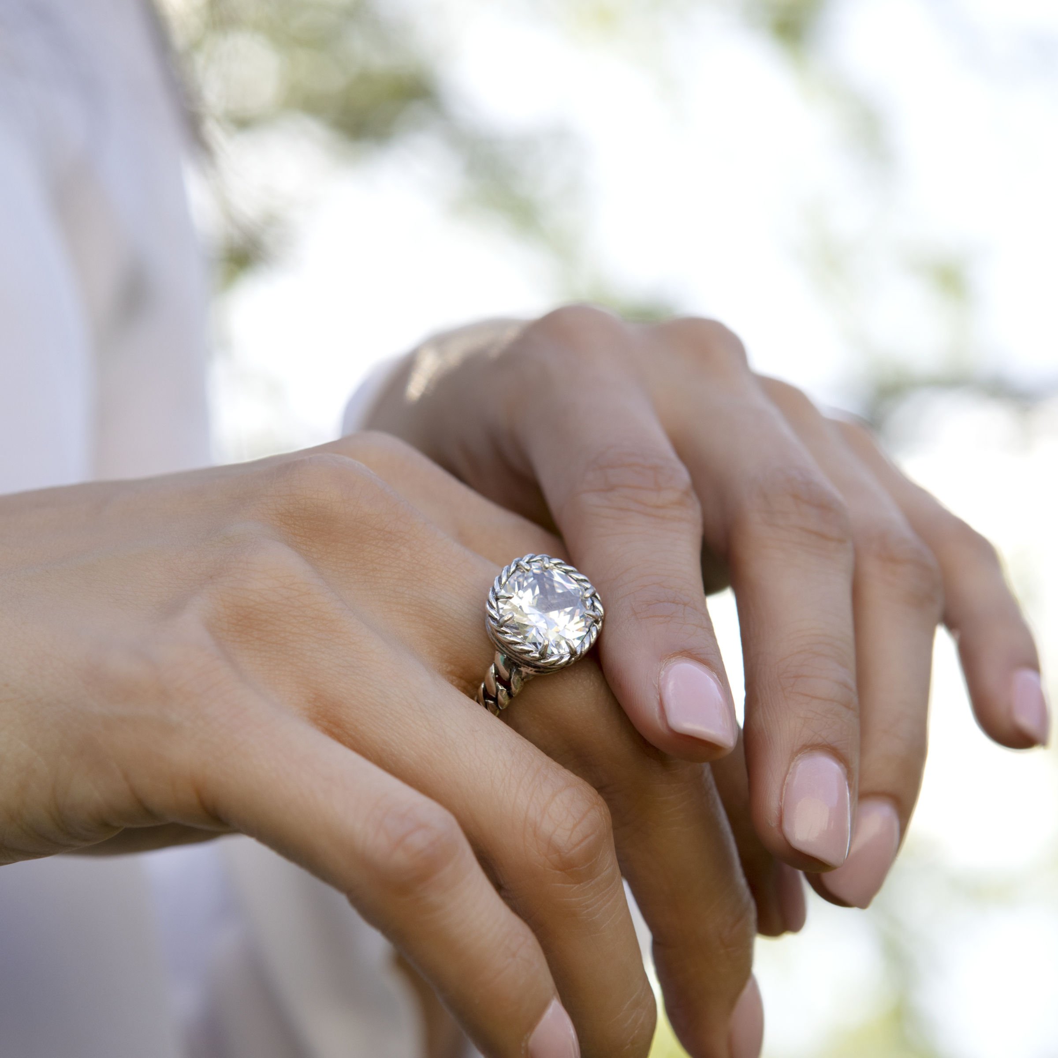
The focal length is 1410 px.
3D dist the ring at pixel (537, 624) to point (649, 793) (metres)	0.03
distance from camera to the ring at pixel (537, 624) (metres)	0.20
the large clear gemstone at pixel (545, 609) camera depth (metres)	0.20
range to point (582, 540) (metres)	0.22
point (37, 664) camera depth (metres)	0.17
